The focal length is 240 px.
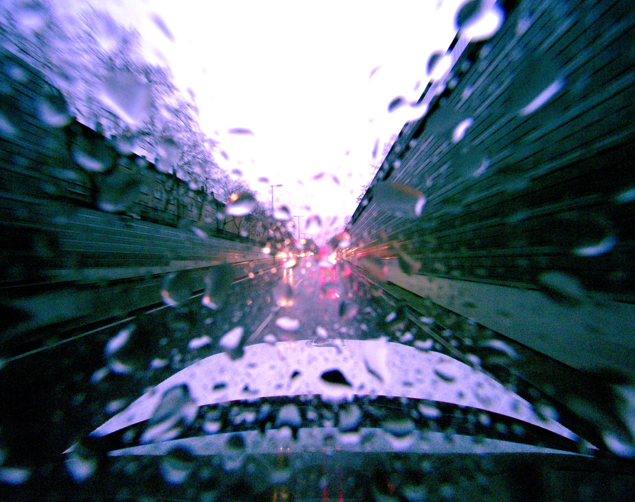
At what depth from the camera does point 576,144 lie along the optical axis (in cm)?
264

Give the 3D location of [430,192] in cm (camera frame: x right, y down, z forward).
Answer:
(288, -150, 634)

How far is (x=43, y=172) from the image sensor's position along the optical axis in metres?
4.69

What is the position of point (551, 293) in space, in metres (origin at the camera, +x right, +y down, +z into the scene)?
(2.84, 0.53, 2.94)

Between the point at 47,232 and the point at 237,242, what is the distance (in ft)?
110

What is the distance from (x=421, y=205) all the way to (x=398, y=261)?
9.08 feet

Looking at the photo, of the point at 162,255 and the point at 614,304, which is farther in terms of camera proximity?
the point at 162,255

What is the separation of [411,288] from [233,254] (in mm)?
32692

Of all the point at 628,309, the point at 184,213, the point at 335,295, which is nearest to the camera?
the point at 628,309

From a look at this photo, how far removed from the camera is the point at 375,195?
1315 centimetres

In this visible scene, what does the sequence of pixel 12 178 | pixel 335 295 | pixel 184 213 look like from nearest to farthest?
pixel 12 178 → pixel 335 295 → pixel 184 213

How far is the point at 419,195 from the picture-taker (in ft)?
23.3

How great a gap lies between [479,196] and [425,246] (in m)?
2.54

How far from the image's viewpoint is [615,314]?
7.52 feet

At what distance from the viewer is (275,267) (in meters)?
22.5

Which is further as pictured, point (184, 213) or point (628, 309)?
point (184, 213)

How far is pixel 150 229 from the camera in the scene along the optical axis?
19017 mm

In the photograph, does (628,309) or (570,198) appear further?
(570,198)

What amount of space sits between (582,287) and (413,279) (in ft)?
16.4

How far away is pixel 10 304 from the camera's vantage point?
401cm

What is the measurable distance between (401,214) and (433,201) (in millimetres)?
2644

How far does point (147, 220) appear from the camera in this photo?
60.8 ft

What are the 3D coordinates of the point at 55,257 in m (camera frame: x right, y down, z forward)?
(-5.41, 0.16, 4.82)
